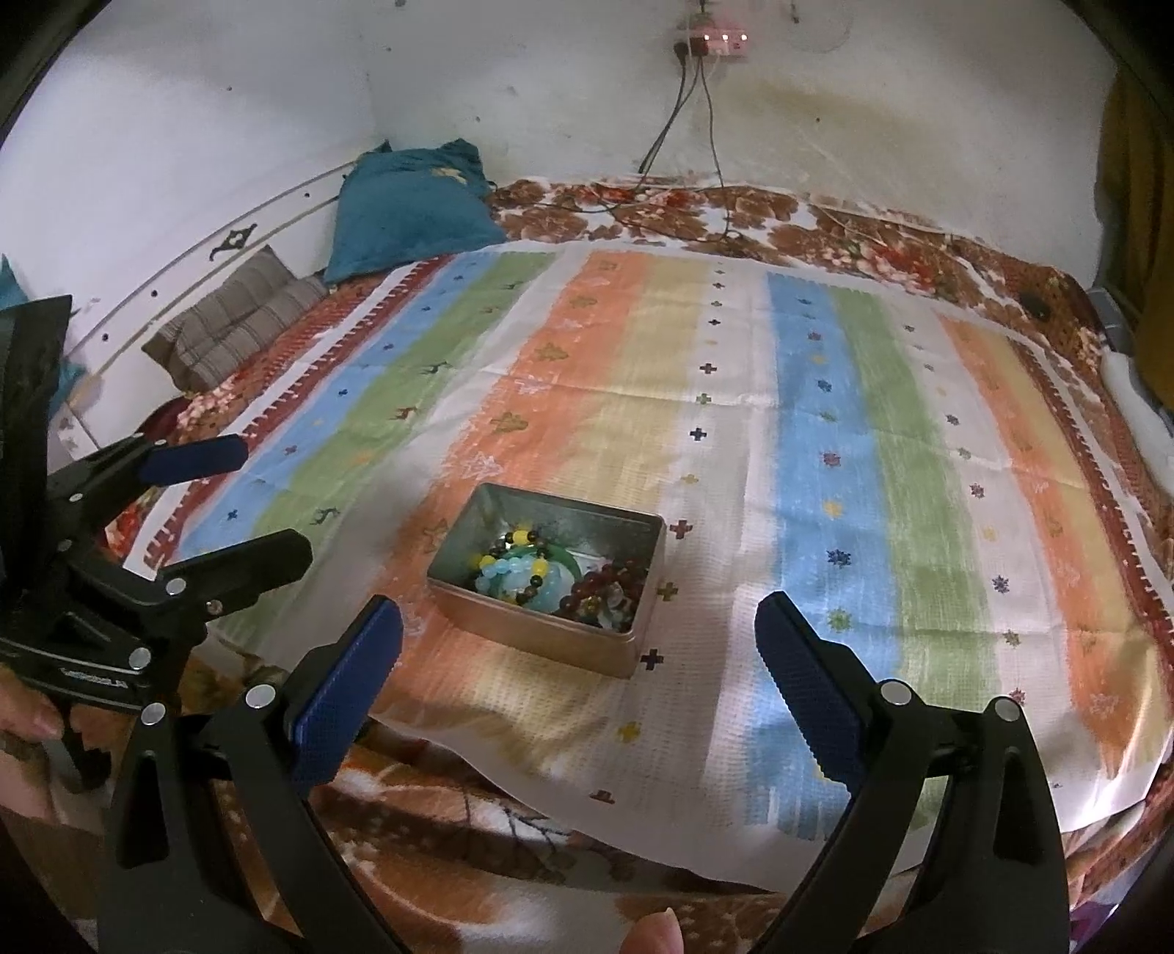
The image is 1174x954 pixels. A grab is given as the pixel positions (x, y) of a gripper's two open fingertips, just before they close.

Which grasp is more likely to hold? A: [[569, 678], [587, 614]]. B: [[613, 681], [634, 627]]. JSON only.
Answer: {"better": "A", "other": "off_balance"}

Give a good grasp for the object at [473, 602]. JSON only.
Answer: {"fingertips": [[516, 661], [538, 601]]}

